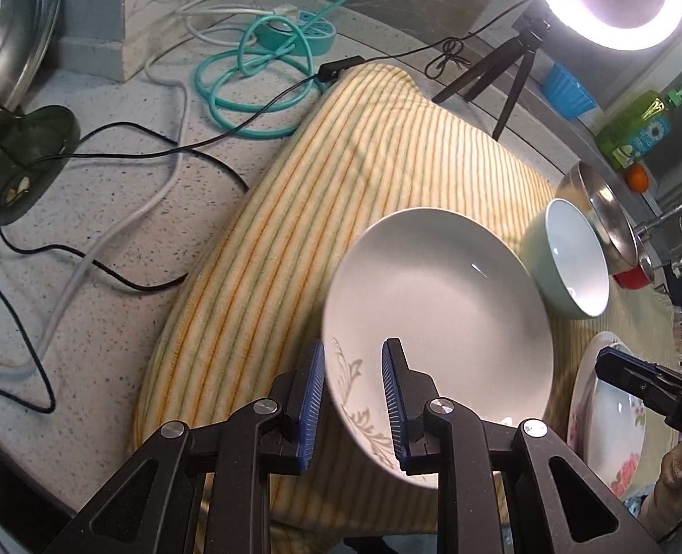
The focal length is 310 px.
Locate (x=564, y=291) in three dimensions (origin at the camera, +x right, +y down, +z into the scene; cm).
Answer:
(16.4, 1.2, 18.5)

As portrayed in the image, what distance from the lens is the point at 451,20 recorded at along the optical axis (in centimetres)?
32.6

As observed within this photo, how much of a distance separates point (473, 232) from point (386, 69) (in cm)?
25.1

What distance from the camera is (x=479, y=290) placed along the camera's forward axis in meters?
0.216

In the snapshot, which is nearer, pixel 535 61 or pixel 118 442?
pixel 118 442

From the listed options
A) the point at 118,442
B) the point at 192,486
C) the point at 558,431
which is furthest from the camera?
the point at 558,431

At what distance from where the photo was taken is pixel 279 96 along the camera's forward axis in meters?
0.255

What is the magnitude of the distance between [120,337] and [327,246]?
0.149m

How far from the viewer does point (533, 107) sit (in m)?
0.398

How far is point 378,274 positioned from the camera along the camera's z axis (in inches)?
7.22

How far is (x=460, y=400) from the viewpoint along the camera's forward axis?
183mm

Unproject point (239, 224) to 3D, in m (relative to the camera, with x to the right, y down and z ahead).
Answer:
(-0.063, -0.032, 0.181)

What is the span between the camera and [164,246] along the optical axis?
0.189m

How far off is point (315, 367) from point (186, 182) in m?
0.187

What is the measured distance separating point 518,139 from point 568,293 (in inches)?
15.35

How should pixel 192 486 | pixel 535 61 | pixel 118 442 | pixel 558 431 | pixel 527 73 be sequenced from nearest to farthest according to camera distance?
pixel 192 486
pixel 118 442
pixel 558 431
pixel 527 73
pixel 535 61

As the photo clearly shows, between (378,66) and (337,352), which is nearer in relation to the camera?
(337,352)

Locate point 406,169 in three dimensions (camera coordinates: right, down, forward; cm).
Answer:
(5.5, -9.1, 24.7)

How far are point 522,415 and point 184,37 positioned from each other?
525 millimetres

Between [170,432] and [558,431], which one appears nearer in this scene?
[170,432]

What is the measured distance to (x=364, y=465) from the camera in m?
0.153

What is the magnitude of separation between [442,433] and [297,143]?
21.0 centimetres

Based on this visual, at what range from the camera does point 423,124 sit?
0.938 ft
